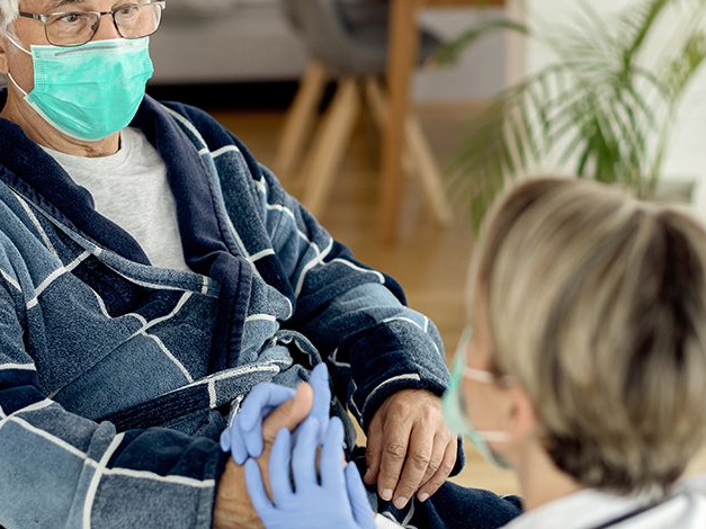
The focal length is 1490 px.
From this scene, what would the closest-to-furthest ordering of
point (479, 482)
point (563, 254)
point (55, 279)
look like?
point (563, 254), point (55, 279), point (479, 482)

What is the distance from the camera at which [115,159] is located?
5.33 feet

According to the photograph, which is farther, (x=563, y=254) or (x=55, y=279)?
(x=55, y=279)

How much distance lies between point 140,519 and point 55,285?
286 millimetres

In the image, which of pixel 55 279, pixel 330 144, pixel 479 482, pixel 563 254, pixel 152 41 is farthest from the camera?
pixel 152 41

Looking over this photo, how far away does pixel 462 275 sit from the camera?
378cm

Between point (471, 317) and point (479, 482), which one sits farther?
point (479, 482)

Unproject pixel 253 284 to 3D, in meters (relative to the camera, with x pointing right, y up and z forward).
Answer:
(-0.10, -0.02, 1.56)

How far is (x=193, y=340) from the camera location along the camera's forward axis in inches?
59.6

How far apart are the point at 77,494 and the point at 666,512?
52 centimetres

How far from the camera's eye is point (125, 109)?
5.20ft

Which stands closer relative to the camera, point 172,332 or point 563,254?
point 563,254

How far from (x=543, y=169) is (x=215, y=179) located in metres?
1.71

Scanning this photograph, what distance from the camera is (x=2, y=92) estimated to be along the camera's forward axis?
1.63 m

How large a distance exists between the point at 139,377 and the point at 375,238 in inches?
103

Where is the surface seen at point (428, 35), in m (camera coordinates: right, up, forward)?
(0.21, 0.65, 4.24)

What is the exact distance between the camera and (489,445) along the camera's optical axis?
3.56 feet

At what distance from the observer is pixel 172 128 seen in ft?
5.35

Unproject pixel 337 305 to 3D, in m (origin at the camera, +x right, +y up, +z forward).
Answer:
(-0.02, -0.05, 1.65)

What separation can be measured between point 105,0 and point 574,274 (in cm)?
77

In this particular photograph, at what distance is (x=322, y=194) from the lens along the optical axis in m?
4.19

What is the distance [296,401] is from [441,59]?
1784 mm

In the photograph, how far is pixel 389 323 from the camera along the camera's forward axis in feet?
5.27
